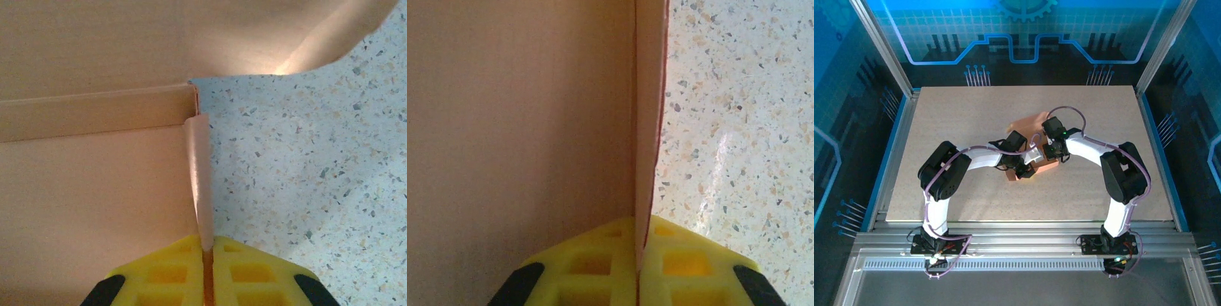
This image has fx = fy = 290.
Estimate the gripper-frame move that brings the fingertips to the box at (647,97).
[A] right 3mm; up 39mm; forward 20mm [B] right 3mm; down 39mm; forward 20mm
A

